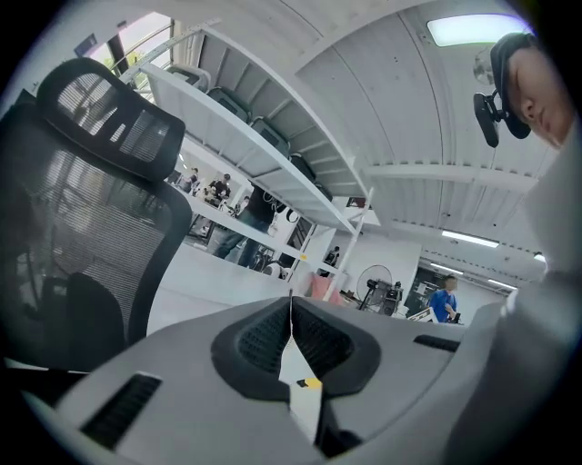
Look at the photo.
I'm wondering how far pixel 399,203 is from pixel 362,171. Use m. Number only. 1.43
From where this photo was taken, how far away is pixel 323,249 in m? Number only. 1.82
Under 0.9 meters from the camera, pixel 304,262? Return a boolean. False
